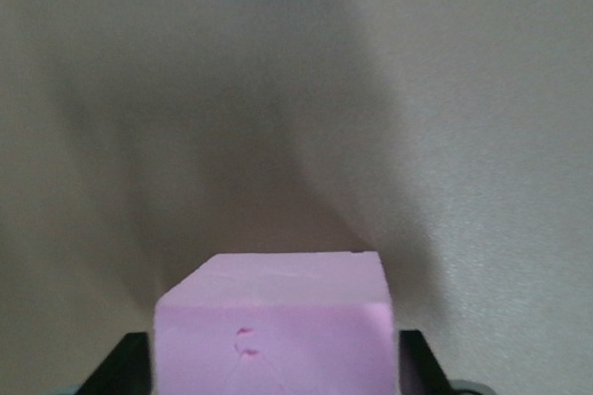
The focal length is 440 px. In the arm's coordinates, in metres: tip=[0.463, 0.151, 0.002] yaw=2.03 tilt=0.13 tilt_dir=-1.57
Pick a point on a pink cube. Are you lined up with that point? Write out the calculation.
Pink cube: at (276, 355)
Going straight down, the gripper lands at: (275, 340)
Error right in the image: about 0.009 m
Error up in the image: about 0.018 m (as if seen from straight overhead; perspective puts the point's pixel below the landing spot)
Image right, in the arm's axes = (cos(yaw), sin(yaw)) = (cos(2.03), sin(2.03)) = (-0.443, 0.896)
Image up, in the arm's axes = (-sin(yaw), cos(yaw)) = (-0.896, -0.443)
Move = error right * image right + error up * image up = 0.009 * (-0.443, 0.896) + 0.018 * (-0.896, -0.443) = (-0.020, 0.000) m
New position = tip + move = (0.463, 0.151) + (-0.020, 0.000) = (0.443, 0.151) m
Distance to move = sqrt((-0.020)^2 + 0.000^2) = 0.02000 m
Lined up (within 0.02 m)? 0.02000 >= 0.02, so no
